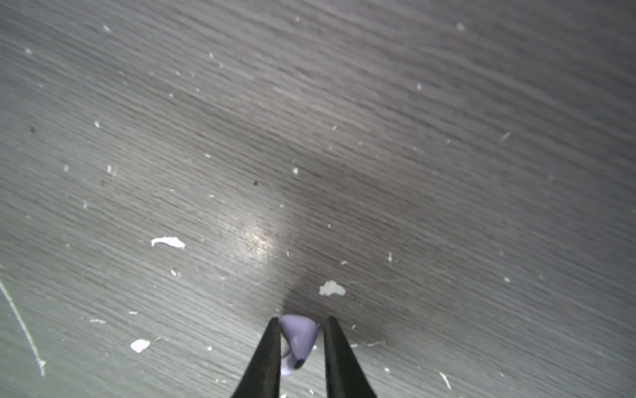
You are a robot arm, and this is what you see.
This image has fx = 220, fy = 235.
The camera is separated from the pale purple earbud located at (298, 336) by 9.3 centimeters.
Between point (452, 298) and point (115, 295), the one more in the foreground is point (452, 298).
The z-distance from the camera to point (444, 173) is 8.0 centimeters.
The estimated depth of point (468, 14) from the camera is 6.9 centimeters.
The range from the camera to point (446, 207) is 8.3 centimeters.
